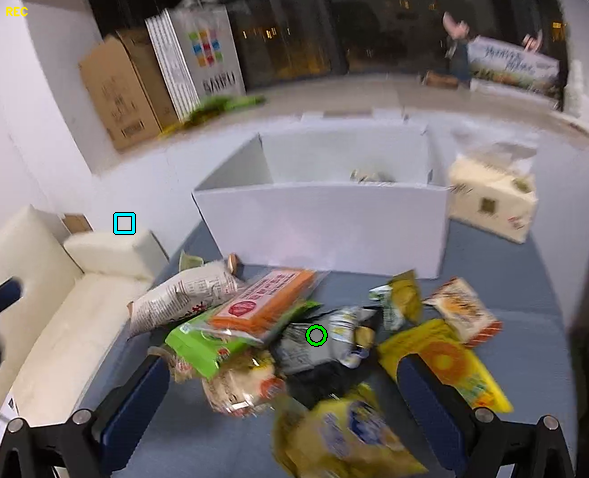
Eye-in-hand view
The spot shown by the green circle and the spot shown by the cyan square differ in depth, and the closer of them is the spot shown by the green circle.
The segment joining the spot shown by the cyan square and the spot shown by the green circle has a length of 0.89 m.
